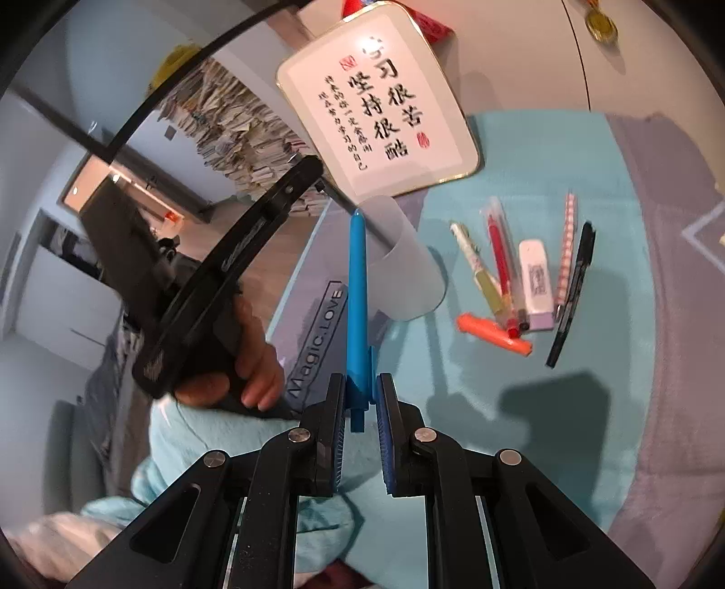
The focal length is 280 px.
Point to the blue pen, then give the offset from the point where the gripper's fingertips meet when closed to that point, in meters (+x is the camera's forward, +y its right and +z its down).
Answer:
(356, 290), offset (0.020, -0.003, -0.047)

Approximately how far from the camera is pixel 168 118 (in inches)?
35.02

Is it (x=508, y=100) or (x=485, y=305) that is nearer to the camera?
(x=485, y=305)

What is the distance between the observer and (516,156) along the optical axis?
0.259 metres

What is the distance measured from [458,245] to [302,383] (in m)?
0.223

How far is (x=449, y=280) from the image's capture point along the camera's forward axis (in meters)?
0.255

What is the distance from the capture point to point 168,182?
246.1 cm

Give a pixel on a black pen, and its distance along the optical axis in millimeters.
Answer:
(573, 290), 175 millimeters

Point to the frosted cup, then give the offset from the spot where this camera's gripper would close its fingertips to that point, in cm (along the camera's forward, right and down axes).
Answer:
[403,263], offset (6.8, 3.0, -7.0)

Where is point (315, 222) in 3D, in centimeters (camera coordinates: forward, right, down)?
(139.8, -23.4, -45.4)

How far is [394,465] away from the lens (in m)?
0.067

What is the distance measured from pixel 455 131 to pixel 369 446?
0.339 m

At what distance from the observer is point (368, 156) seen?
1.029ft

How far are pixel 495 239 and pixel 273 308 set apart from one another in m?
1.209

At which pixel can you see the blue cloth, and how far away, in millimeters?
[521, 408], 174 millimeters

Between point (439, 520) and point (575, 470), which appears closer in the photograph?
point (439, 520)

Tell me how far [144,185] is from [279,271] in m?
2.535

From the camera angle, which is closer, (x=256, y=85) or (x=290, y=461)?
(x=290, y=461)

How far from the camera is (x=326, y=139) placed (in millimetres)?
314

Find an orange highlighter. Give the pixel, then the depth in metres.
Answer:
(494, 335), 0.199 metres

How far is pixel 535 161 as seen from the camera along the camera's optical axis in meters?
0.242

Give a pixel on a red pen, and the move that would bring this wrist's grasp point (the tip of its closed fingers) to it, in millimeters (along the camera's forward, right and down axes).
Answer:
(499, 254), offset (92, 121, -85)

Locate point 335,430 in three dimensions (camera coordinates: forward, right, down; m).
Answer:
(0.079, -0.008, 0.037)
